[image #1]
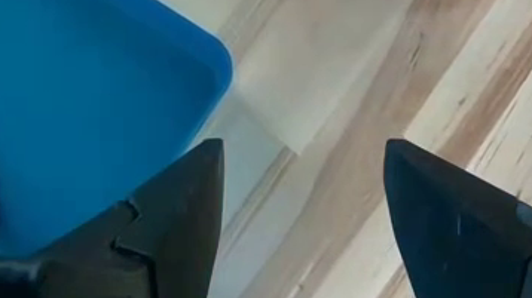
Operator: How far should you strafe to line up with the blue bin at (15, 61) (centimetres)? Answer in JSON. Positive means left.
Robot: {"left_cm": 16.9}
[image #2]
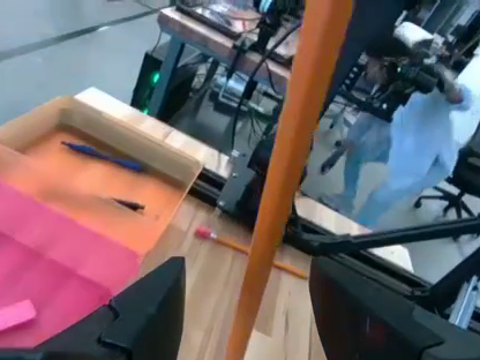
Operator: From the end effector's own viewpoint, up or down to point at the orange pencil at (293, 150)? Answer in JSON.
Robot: {"answer": "up"}
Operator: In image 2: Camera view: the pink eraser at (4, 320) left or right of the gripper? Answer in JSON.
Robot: {"answer": "left"}
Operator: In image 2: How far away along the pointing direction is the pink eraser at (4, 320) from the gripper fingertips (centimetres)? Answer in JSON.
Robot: {"answer_cm": 21.3}
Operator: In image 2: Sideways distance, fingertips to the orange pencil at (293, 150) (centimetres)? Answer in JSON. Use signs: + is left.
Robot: {"left_cm": -0.5}
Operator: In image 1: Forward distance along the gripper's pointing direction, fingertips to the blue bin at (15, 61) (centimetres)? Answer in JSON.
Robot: {"answer_cm": 18.8}
